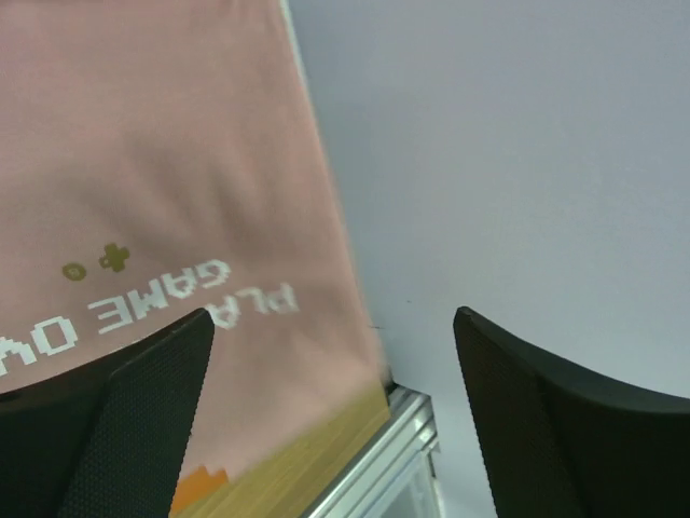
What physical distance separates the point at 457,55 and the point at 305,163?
0.112 meters

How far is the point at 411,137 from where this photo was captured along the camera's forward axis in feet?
0.956

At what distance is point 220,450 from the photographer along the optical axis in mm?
275

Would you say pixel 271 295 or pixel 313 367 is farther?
pixel 313 367

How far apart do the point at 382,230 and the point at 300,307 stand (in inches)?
4.09

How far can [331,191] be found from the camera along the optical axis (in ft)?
0.993

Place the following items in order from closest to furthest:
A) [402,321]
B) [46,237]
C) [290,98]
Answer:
1. [46,237]
2. [290,98]
3. [402,321]

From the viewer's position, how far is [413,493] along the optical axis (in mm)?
477

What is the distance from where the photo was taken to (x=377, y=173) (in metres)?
0.329

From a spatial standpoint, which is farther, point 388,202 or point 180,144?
point 388,202

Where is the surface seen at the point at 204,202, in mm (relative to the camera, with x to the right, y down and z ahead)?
(-78, -32, 230)

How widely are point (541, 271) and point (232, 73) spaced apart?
22.4 centimetres

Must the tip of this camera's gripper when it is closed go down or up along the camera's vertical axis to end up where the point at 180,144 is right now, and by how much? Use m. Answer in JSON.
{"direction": "up", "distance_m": 0.079}

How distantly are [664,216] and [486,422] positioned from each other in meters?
0.171

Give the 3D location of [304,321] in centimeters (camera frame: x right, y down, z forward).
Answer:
(-3.1, 4.3, 30.4)

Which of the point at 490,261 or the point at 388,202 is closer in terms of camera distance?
the point at 490,261

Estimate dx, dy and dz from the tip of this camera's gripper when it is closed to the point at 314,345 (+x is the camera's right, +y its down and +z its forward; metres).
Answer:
(-0.019, 0.043, 0.168)

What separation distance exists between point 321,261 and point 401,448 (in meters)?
0.245

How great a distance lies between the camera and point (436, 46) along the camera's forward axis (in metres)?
0.247

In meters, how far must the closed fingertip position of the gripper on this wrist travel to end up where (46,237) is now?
0.130

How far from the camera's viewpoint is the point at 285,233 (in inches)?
10.87

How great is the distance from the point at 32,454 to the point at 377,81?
277 millimetres

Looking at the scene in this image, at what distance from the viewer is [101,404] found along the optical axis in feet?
0.273

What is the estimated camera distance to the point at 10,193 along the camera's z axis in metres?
0.166

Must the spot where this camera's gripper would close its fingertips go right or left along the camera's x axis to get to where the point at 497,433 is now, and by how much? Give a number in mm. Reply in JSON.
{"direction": "right", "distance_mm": 44}

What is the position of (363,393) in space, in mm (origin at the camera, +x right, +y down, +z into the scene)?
(14, 116, 373)

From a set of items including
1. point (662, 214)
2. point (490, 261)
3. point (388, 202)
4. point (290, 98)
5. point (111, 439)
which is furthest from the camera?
point (388, 202)
